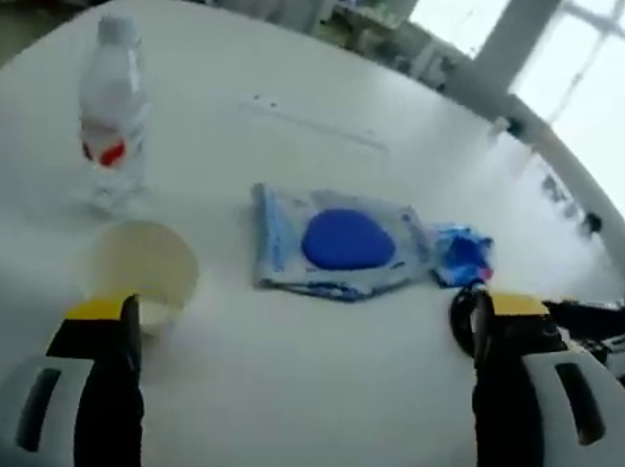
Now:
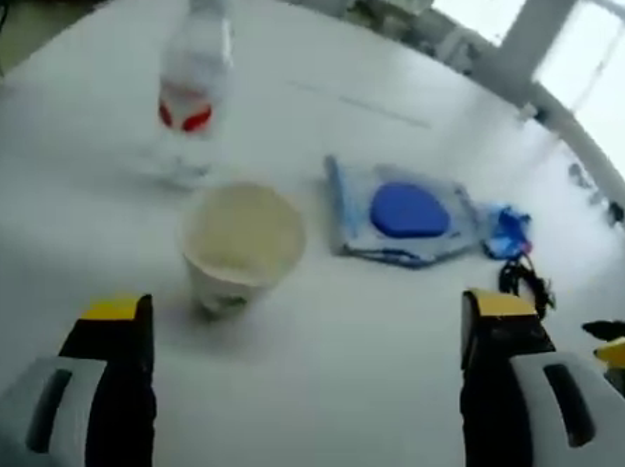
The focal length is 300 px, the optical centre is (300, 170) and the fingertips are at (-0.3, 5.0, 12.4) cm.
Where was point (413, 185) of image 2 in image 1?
[355, 212]
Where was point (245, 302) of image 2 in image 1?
[153, 336]
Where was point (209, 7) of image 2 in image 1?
[115, 42]
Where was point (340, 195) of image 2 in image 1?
[266, 225]
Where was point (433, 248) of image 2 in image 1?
[372, 280]
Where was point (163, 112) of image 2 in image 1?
[85, 146]
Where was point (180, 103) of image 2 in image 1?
[96, 138]
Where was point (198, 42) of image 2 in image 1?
[106, 78]
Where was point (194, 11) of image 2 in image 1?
[102, 46]
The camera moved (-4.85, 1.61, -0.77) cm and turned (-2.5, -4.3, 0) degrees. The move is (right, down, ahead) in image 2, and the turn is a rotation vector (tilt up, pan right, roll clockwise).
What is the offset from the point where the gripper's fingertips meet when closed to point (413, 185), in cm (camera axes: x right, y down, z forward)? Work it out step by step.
Match in image 1: (355, 212)
Lens distortion: too large to triangulate
Depth by eye ≈ 34.8 cm
Right of the camera ≈ 13.9 cm
Down from the camera ≈ 1.9 cm
Offset = (right, down, depth) − fingertips = (13.9, 1.9, 34.8) − (-0.3, 5.0, 12.4) = (14.2, -3.1, 22.4) cm
Is that point where the fingertips would close? no
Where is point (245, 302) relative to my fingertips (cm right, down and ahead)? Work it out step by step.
Match in image 1: (153, 336)
Lens distortion: too large to triangulate
Depth by eye ≈ 16.5 cm
Right of the camera ≈ -3.3 cm
Down from the camera ≈ 7.9 cm
Offset = (right, down, depth) − fingertips = (-3.3, 7.9, 16.5) − (-0.3, 5.0, 12.4) = (-3.0, 2.9, 4.1) cm
Is that point where the fingertips would close? no
